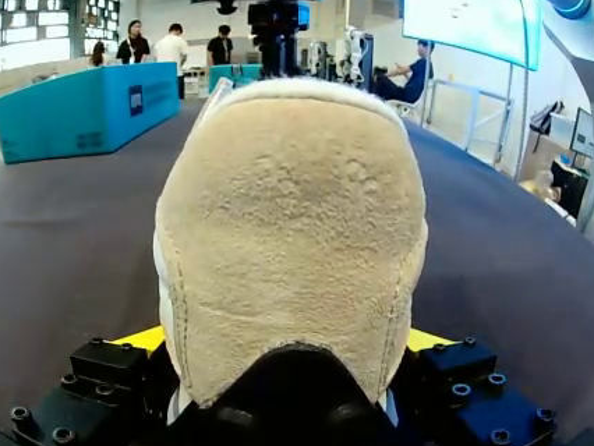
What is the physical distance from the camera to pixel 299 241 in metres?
0.063

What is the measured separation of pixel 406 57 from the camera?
152.54 inches

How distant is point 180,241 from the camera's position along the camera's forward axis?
0.065 metres

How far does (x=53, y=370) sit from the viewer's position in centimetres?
9.6

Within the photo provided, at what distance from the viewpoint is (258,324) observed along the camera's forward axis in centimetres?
6.4

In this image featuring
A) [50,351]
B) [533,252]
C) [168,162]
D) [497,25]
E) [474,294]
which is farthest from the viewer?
[497,25]

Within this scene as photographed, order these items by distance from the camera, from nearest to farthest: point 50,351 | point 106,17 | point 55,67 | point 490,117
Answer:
point 50,351 → point 490,117 → point 55,67 → point 106,17

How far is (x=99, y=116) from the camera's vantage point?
35.4 centimetres

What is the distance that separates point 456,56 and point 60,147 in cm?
408.5

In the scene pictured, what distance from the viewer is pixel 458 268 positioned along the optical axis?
19.5 centimetres

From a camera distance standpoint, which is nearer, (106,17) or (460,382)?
(460,382)

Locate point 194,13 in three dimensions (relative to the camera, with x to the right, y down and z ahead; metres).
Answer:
(-2.095, -4.366, 4.727)

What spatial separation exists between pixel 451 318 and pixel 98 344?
6.87 inches

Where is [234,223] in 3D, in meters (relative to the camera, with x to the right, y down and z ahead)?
(-0.013, 0.000, 0.063)

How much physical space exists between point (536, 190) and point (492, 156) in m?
1.330

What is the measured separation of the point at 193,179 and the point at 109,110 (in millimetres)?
430

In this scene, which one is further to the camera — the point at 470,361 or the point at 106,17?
the point at 106,17

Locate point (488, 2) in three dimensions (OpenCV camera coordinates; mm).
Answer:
(1258, -1396, 1178)

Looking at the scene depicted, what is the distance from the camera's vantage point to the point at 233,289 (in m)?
0.064

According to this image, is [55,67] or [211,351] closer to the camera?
[211,351]

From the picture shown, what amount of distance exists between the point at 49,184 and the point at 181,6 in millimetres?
6560

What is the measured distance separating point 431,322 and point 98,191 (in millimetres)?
332

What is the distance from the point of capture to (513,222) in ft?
0.873
